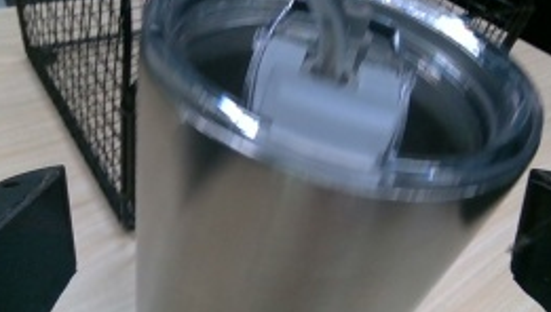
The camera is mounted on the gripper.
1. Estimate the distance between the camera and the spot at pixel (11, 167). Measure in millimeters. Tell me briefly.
Roughly 265 millimetres from the viewpoint.
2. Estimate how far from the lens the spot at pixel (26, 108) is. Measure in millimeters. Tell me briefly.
Its depth is about 308 millimetres.
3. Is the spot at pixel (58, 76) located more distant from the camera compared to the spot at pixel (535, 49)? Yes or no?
no
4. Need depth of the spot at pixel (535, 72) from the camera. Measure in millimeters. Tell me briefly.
Maybe 517 millimetres.
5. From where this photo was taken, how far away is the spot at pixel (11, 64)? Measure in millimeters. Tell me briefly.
I'd say 344 millimetres.
